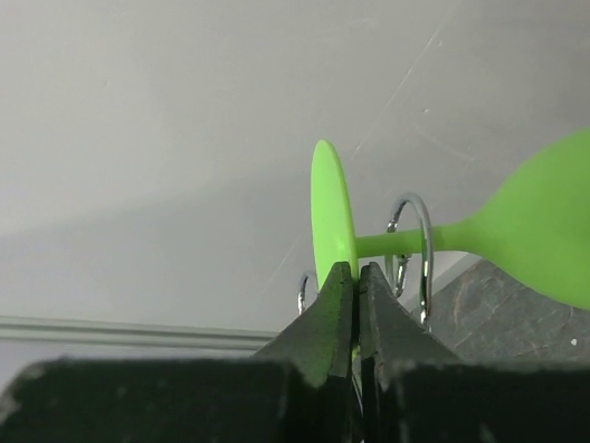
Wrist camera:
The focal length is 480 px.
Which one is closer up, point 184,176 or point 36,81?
point 36,81
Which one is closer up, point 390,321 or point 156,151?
point 390,321
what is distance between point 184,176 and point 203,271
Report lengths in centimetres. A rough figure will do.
22 centimeters
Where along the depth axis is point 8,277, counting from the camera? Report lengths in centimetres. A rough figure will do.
69 centimeters
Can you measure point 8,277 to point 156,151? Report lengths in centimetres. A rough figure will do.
35 centimeters
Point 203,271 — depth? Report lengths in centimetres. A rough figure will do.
70 centimeters
